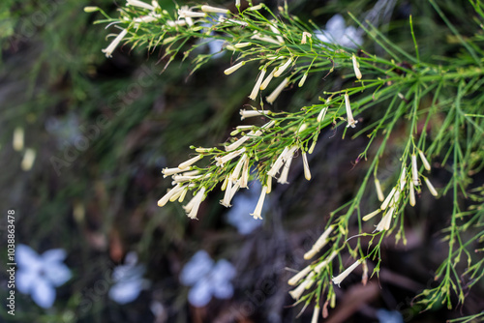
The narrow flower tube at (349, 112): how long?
Approx. 2.4 cm
